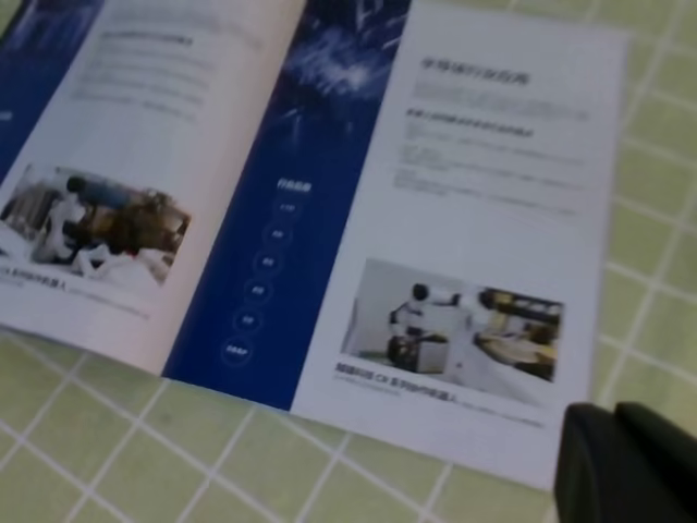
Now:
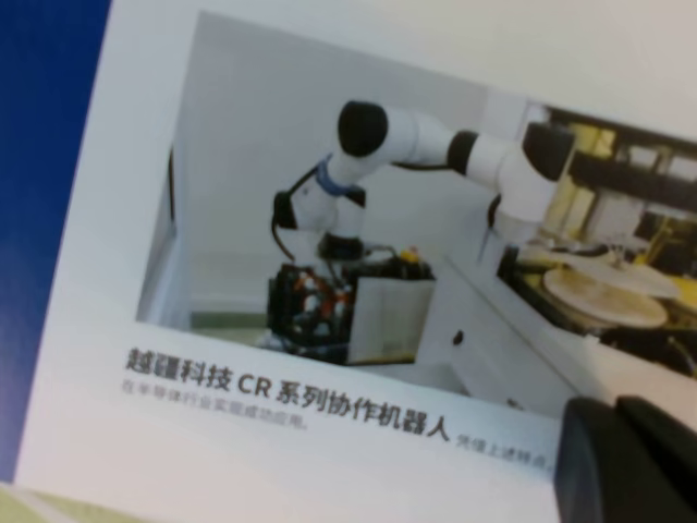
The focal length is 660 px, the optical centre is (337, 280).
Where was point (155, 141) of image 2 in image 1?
[338, 302]
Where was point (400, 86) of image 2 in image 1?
[430, 284]
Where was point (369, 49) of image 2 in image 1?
[418, 271]
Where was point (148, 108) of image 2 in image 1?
[336, 291]
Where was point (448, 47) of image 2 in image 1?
[447, 271]
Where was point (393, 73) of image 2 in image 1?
[427, 279]
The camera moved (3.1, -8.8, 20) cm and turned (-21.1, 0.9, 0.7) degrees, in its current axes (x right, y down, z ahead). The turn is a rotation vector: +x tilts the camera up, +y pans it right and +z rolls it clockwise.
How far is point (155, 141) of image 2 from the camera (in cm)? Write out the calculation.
In image 1: (338, 302)
Lens distortion: small
Without the rotation = (338, 302) rotated by (21.1, -0.9, -0.7) degrees = (326, 50)
Disparity in x = 326 - 155 = 171 px
Pixels from centre = 326 - 337 = -11 px
Depth = (focal length * move right - pixels from centre * move ahead) / disparity = (660 * 3.1 - (-11) * 20) / 171 = (2046 - (-220)) / 171 = 2266 / 171 = 13.3 cm
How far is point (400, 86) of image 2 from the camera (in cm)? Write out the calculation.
In image 1: (430, 284)
Lens distortion: small
Without the rotation = (430, 284) rotated by (21.1, -0.9, -0.7) degrees = (424, 29)
Disparity in y = 29 - 86 = -57 px
Pixels from centre = 29 - 280 = -251 px
Depth = (focal length * move down - pixels from centre * move ahead) / disparity = (660 * (-8.8) - (-251) * 20) / (-57) = (-5808 - (-5020)) / (-57) = -788 / (-57) = 13.8 cm
